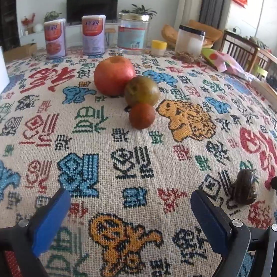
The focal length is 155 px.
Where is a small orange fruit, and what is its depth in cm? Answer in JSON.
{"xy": [142, 116], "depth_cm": 17.2}
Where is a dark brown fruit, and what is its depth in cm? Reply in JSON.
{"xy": [245, 187], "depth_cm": 11.9}
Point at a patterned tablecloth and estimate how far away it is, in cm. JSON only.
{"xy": [107, 157], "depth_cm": 16.0}
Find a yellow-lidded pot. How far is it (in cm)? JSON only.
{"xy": [159, 48], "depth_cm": 37.8}
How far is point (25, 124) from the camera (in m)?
0.181
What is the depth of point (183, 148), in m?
0.175
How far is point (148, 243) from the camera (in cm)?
10.7
